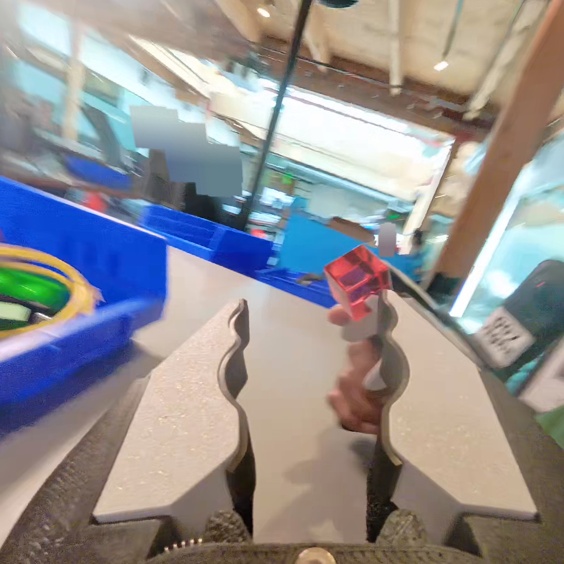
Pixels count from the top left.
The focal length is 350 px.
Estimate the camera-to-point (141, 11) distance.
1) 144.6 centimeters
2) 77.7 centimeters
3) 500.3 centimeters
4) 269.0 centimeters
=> 3
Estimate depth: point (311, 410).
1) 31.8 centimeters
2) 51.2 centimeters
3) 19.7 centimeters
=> 1
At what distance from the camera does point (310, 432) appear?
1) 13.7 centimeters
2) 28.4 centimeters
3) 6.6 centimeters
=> 2
